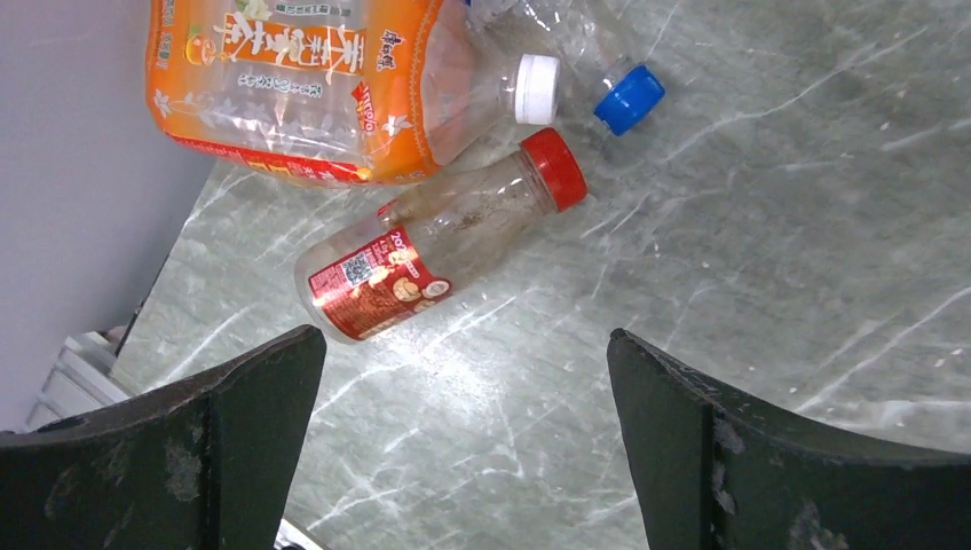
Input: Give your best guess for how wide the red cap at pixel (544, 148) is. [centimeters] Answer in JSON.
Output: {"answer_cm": 1.8}
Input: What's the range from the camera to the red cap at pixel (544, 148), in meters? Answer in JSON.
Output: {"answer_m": 0.232}
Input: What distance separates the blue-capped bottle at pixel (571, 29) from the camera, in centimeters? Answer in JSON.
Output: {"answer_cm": 22.4}
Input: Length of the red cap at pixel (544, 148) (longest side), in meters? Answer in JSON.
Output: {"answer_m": 0.040}
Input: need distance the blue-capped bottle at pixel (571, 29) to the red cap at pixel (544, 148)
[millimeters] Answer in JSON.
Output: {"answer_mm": 54}
